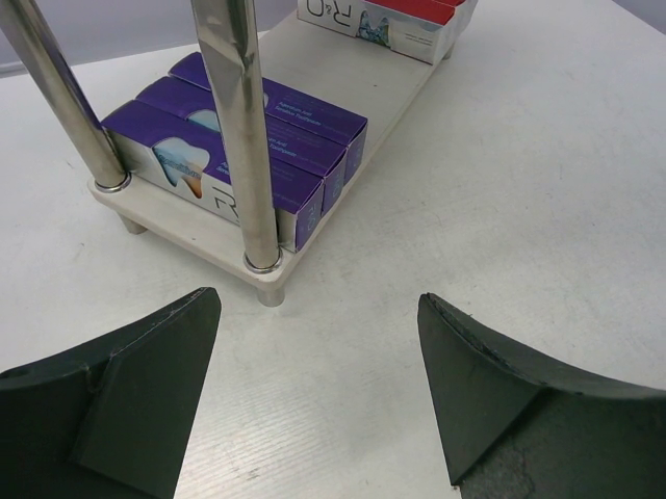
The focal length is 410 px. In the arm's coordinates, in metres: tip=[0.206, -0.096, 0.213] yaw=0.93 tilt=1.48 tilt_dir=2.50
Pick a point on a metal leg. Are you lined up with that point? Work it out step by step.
Metal leg: pixel (26, 30)
Going straight down, the gripper lands at: (312, 420)
Offset right in the image ≈ -0.177 m
Offset up in the image ≈ 0.171 m
Image right, in the arm's axes = (cos(yaw), sin(yaw)) = (cos(0.93), sin(0.93)) = (0.598, 0.802)
Image up, in the arm's axes = (-sin(yaw), cos(yaw)) = (-0.802, 0.598)
Move = offset right · image right + offset up · image up = -0.177 · (0.598, 0.802) + 0.171 · (-0.802, 0.598) = (-0.243, -0.040) m
Target = tip + move = (0.206, -0.096) + (-0.243, -0.040) = (-0.037, -0.136) m
Distance to move = √((-0.243)² + (-0.040)²) = 0.246 m
Lined up (within 0.02 m)? 0.246 ≥ 0.02, so no
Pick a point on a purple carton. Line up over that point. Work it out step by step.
Purple carton: pixel (170, 151)
Going straight down, the gripper lands at: (312, 420)
Offset right in the image ≈ -0.116 m
Offset up in the image ≈ 0.169 m
Image right, in the arm's axes = (cos(yaw), sin(yaw)) = (cos(0.93), sin(0.93)) = (0.598, 0.802)
Image up, in the arm's axes = (-sin(yaw), cos(yaw)) = (-0.802, 0.598)
Move = offset right · image right + offset up · image up = -0.116 · (0.598, 0.802) + 0.169 · (-0.802, 0.598) = (-0.205, 0.008) m
Target = tip + move = (0.206, -0.096) + (-0.205, 0.008) = (0.001, -0.088) m
Distance to move = √((-0.205)² + 0.008²) = 0.205 m
Lined up before the move (within 0.02 m)? 0.205 ≥ 0.02, so no
